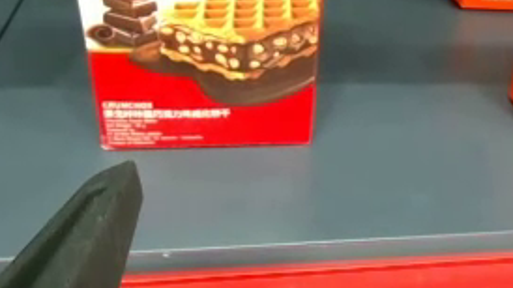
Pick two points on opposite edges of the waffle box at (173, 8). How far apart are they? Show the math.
Actual size ≈ 10.6 cm
Opposite edges: (79, 8), (322, 8)
Size in the image = 322 - 79 = 243 px
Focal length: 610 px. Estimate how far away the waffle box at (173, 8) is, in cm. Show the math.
Depth = focal length × actual size / size in the image = 610 × 10.6 / 243 = 26.6 cm
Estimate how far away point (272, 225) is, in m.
0.259
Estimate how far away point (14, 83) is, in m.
0.335
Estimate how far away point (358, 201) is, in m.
0.277
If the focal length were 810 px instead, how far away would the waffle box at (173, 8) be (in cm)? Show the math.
Depth = focal length × actual size / size in the image = 810 × 10.6 / 243 = 35.3 cm
